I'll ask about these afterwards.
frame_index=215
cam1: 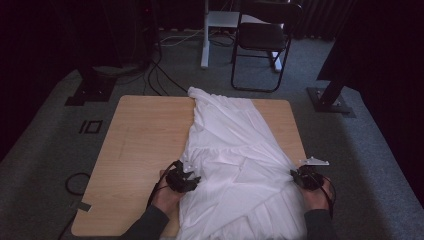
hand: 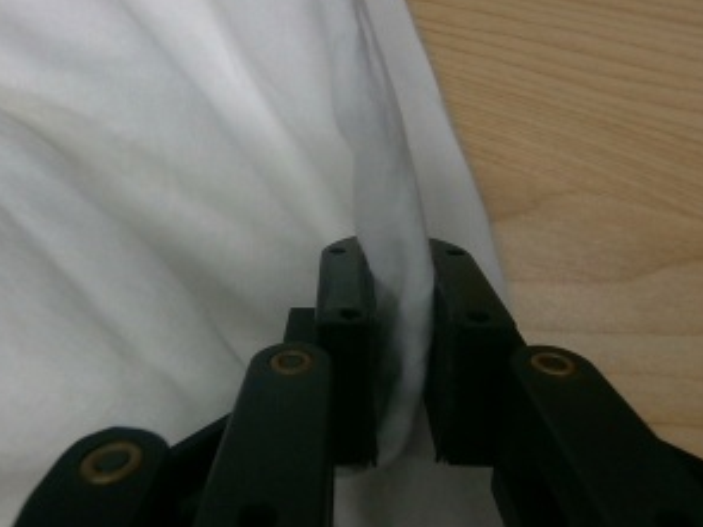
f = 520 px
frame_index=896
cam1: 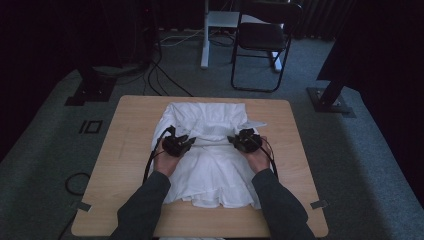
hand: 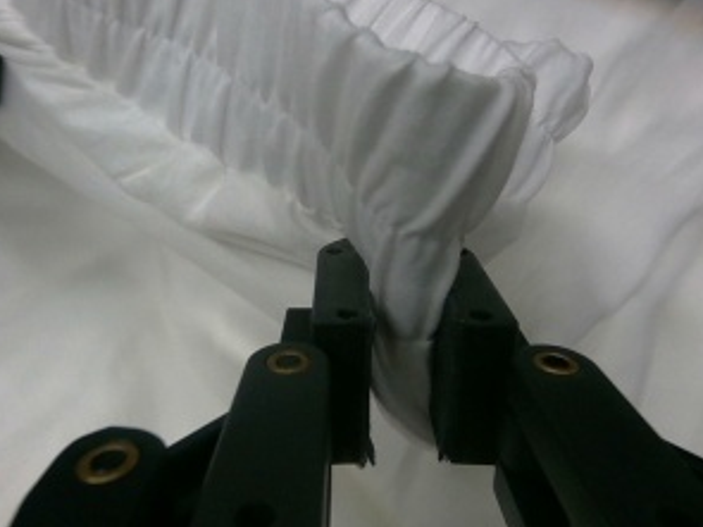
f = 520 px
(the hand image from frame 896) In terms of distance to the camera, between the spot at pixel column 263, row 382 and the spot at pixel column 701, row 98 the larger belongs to the spot at pixel column 701, row 98.
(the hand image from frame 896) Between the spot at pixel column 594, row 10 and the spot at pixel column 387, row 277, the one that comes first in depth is the spot at pixel column 387, row 277.
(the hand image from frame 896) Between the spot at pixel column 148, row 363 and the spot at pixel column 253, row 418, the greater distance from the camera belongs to the spot at pixel column 148, row 363.
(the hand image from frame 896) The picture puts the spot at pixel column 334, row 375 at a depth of seventy-seven millimetres.
